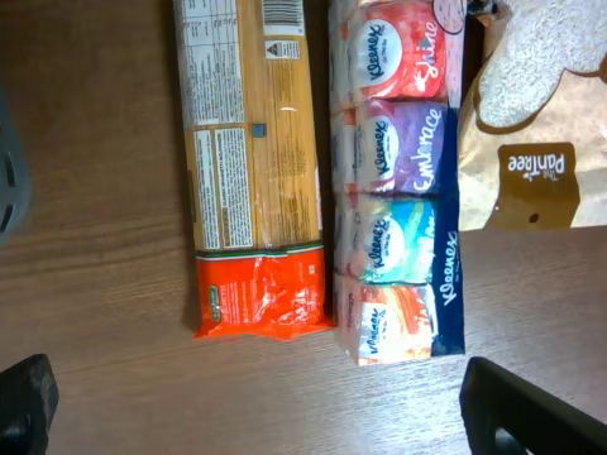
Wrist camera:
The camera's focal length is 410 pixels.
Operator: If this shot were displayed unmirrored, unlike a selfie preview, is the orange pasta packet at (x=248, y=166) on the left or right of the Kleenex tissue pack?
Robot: left
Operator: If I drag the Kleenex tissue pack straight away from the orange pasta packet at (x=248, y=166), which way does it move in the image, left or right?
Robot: right
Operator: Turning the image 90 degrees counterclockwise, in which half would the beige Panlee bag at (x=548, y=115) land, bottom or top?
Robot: top
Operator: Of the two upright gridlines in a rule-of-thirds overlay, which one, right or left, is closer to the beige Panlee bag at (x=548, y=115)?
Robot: right
